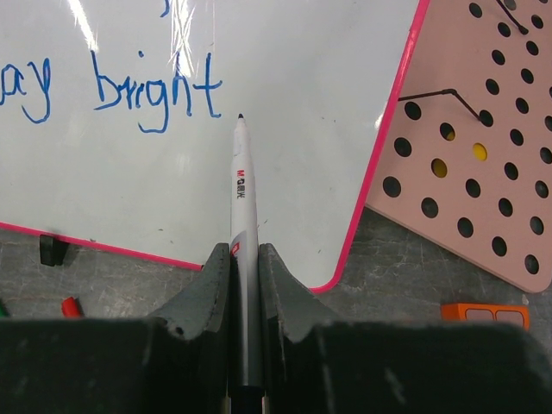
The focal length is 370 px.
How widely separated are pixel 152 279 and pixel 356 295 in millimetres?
199

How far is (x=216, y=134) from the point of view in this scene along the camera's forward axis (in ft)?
0.91

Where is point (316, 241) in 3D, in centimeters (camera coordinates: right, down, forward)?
(3.3, 2.9, 31.2)

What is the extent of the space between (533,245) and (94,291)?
43.4 centimetres

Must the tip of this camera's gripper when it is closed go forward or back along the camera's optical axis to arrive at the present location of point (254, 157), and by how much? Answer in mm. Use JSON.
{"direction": "forward", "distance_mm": 134}

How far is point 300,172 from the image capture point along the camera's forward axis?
28.5 cm

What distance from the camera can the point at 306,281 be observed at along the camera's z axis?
1.087 feet

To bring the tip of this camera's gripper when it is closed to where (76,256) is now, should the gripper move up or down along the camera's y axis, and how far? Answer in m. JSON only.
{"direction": "down", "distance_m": 0.031}

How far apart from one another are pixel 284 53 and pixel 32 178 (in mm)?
240

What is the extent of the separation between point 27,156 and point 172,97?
143 mm

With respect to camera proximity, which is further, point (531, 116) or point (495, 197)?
point (531, 116)

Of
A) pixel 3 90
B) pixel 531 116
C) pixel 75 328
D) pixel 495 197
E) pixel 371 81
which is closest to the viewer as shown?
pixel 75 328

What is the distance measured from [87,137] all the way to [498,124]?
404 mm

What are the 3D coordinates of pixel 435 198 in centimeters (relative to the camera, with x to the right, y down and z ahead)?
(14.6, -0.8, 35.2)

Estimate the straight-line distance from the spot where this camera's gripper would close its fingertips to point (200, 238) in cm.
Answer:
18.2

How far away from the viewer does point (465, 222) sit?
1.180 feet

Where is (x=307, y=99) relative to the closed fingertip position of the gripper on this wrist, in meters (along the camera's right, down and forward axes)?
(0.033, -0.092, 0.112)

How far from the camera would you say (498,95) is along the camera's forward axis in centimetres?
41.7

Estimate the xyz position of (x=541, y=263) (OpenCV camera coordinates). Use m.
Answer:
(0.262, 0.056, 0.384)

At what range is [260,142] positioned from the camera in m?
0.28

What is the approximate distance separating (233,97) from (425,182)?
0.20 meters

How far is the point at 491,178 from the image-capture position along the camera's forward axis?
15.16 inches

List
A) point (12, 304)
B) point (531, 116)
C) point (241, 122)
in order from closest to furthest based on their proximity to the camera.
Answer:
point (241, 122)
point (12, 304)
point (531, 116)

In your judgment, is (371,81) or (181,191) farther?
(181,191)

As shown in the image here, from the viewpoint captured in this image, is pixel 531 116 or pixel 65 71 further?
pixel 531 116

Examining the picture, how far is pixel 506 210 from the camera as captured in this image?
1.257ft

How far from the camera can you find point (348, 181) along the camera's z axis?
0.933 feet
